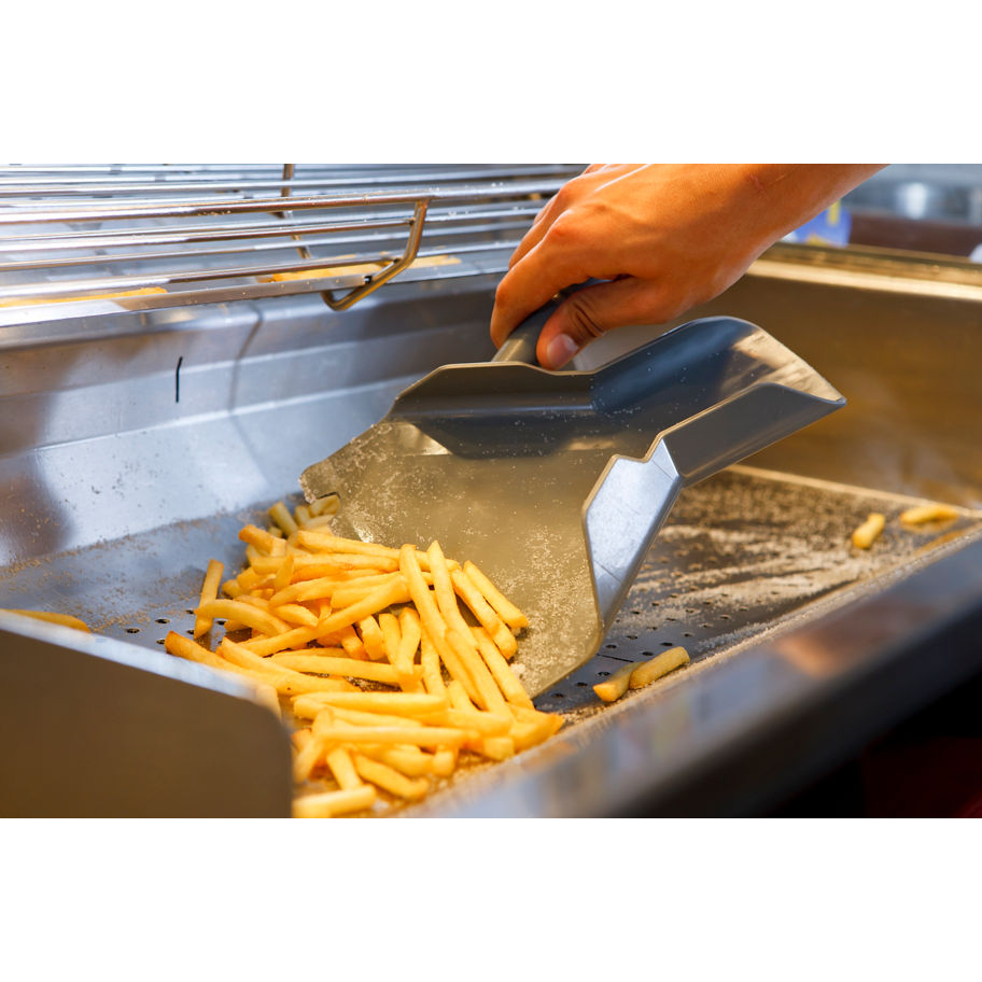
(1) Estimate the distance between the camera and the golden french fry at <397, 734>. (Unit: m)
Solution: Depth: 0.573 m.
